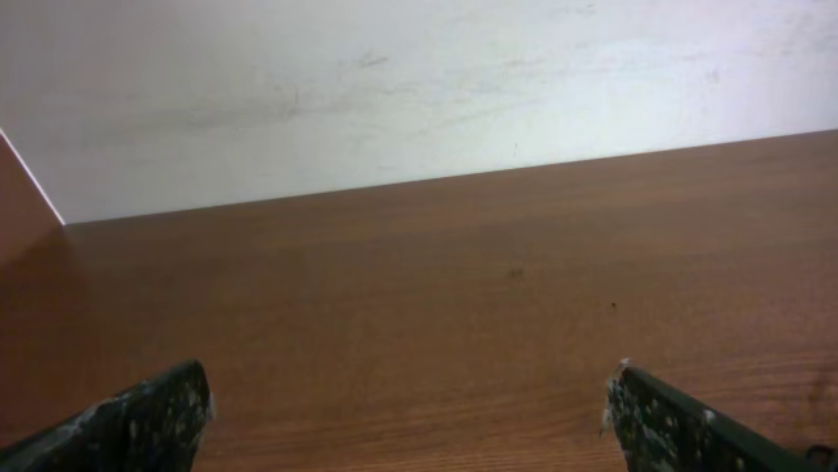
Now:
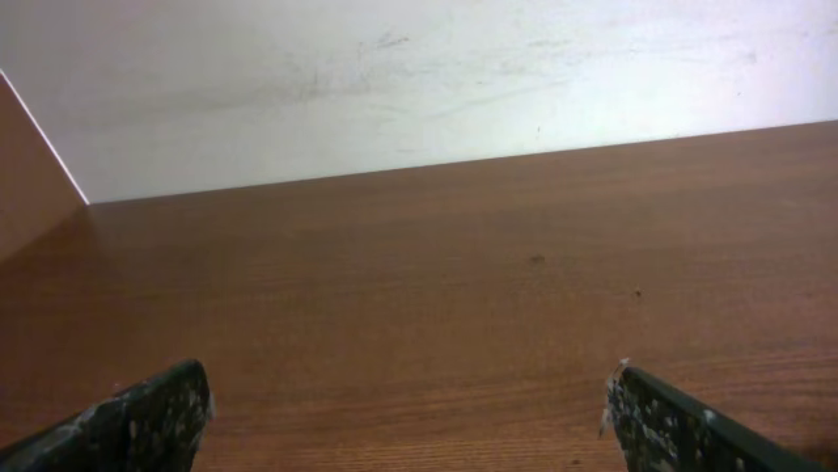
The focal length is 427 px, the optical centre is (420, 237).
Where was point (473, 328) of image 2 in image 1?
[453, 343]
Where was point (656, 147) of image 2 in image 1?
[629, 162]
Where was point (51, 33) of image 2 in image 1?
[27, 53]
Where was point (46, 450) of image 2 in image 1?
on the gripper
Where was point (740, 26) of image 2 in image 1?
[703, 47]
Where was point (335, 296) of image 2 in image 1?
[317, 314]
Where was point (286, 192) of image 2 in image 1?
[267, 210]
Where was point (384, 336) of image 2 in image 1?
[365, 353]
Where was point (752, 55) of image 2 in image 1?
[715, 74]
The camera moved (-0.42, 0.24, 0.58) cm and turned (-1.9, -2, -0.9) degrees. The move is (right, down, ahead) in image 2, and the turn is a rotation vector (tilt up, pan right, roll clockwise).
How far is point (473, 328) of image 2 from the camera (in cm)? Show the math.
In image 1: (453, 343)
Lens distortion: small
Without the rotation = (453, 343) rotated by (1.9, 2, 0.9) degrees = (466, 329)
Shift in x = 466 - 473 = -7 px, too small to triangulate
Depth by eye: about 33.1 cm
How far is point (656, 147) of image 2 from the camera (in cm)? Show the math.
In image 1: (629, 162)
Lens distortion: small
Without the rotation = (629, 162) rotated by (1.9, 2, 0.9) degrees = (651, 149)
Shift in x = 651 - 656 = -5 px, too small to triangulate
Depth by eye: about 57.3 cm
